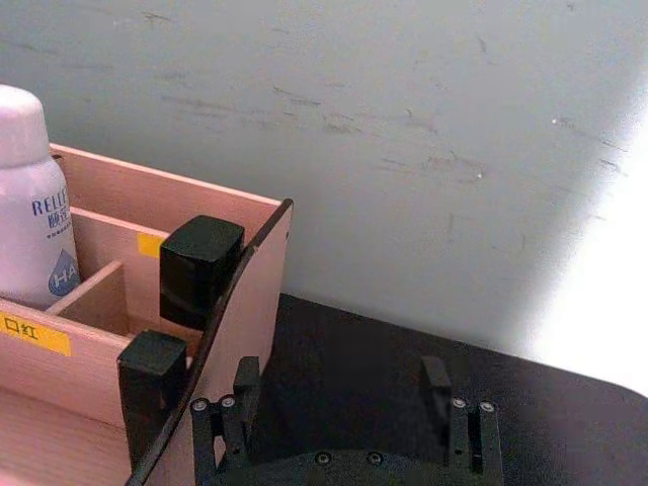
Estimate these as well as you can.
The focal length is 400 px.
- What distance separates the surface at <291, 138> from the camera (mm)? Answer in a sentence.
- In camera coordinates, the surface at <291, 138> has a depth of 335 millimeters.
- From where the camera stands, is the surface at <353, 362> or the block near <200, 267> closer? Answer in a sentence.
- When the surface at <353, 362> and the block near <200, 267> are compared by distance to the camera, the closer is the block near <200, 267>.
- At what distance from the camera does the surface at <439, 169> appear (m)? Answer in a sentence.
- Looking through the camera, the surface at <439, 169> is about 0.322 meters away.
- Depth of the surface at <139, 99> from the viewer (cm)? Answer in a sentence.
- The range from the camera to the surface at <139, 99> is 34.6 centimeters.
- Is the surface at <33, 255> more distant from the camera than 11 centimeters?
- yes
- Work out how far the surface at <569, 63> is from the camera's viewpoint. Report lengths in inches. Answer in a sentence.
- The surface at <569, 63> appears at a camera distance of 10.7 inches.
